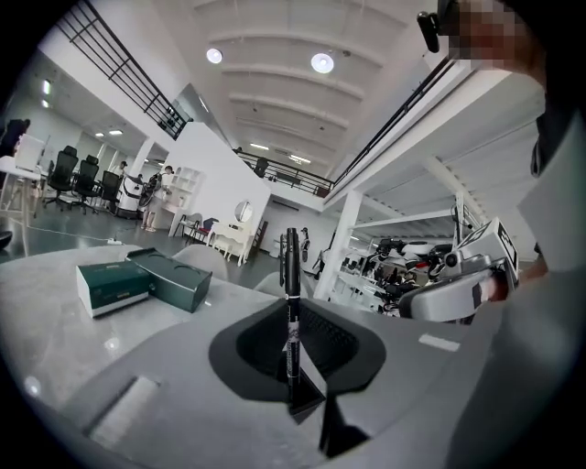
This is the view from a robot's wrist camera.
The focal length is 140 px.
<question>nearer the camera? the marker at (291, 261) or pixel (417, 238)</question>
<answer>marker at (291, 261)</answer>
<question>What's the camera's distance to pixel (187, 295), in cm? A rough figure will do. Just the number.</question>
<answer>29</answer>
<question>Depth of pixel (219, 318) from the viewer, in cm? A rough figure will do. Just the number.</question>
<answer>32</answer>
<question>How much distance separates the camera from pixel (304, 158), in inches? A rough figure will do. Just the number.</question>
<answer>243</answer>
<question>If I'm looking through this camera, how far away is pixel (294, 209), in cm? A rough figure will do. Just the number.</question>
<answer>552</answer>
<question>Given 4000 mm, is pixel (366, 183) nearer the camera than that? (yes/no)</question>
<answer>Yes.</answer>
